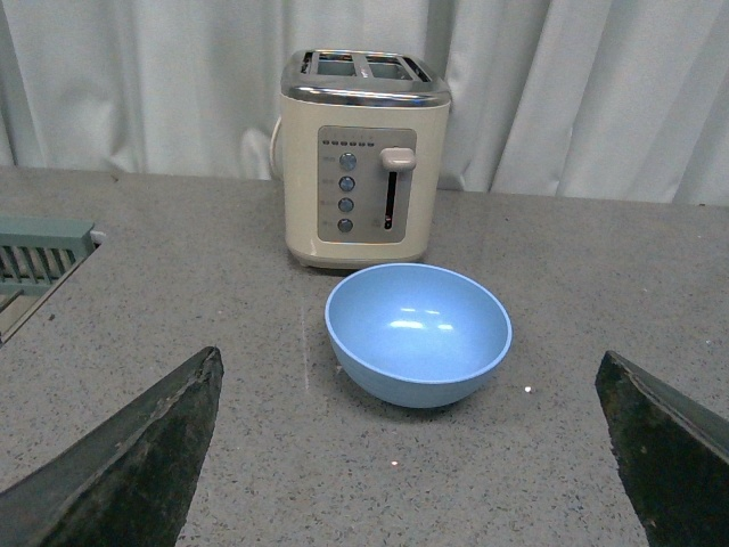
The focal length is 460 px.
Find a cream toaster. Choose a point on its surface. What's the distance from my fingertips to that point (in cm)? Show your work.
Where the fingertips would meet: pixel (410, 362), depth ≈ 10.2 cm
Cream toaster: pixel (362, 113), depth ≈ 38.5 cm
Ahead = object depth - fingertip depth = 38.5 - 10.2 = 28.3 cm
Right of the fingertips ≈ -1.1 cm
Down from the fingertips ≈ -16.0 cm
Total distance = √(ahead² + right² + down²) = √(28.3² + (-1.1)² + (-16.0)²) = 32.5 cm
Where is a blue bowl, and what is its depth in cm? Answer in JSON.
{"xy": [418, 333], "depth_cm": 39.7}
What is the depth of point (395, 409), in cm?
33.7
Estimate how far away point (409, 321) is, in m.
0.40
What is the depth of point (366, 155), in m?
0.40
